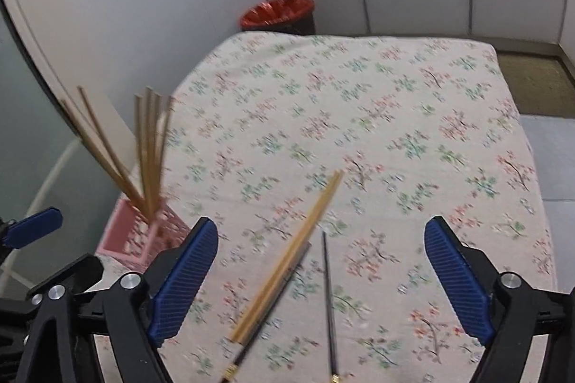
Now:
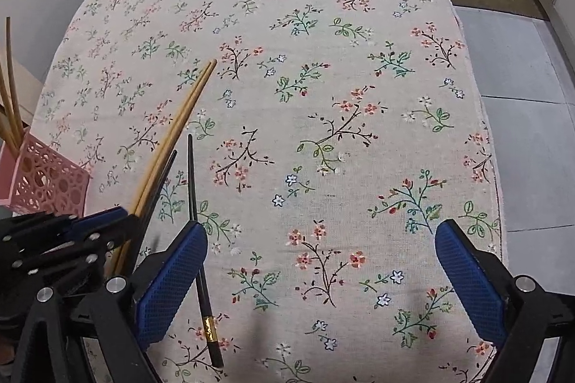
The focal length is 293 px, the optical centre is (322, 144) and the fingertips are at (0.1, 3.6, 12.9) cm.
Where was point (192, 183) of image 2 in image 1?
[327, 271]
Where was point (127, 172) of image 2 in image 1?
[255, 253]
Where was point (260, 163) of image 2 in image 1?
[387, 260]
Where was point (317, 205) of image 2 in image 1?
[432, 292]
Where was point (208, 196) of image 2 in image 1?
[342, 282]
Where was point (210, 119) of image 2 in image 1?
[341, 221]
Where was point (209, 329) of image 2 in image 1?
out of view
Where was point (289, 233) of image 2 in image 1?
[411, 312]
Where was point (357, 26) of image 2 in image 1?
[457, 153]
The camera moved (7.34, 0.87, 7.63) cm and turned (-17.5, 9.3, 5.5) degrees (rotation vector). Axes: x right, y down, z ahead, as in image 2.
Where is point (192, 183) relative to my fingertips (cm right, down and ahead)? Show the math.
Same point in image 1: (327, 271)
Lens distortion: too large to triangulate
Depth by eye ≈ 22.4 cm
Right of the camera ≈ -10.8 cm
Down from the camera ≈ 3.2 cm
From the fingertips = (right, down, depth) − fingertips = (-10.8, 3.2, 22.4) − (0.1, 3.6, 12.9) = (-10.9, -0.4, 9.5) cm
Would closing now pinch that exact spot? no
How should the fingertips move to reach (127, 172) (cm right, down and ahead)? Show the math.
Same point in image 1: (255, 253)
Lens distortion: too large to triangulate
Depth by eye ≈ 23.9 cm
Right of the camera ≈ -19.1 cm
Down from the camera ≈ 2.7 cm
From the fingertips = (right, down, depth) − fingertips = (-19.1, 2.7, 23.9) − (0.1, 3.6, 12.9) = (-19.2, -0.9, 11.0) cm
Would closing now pinch that exact spot? no
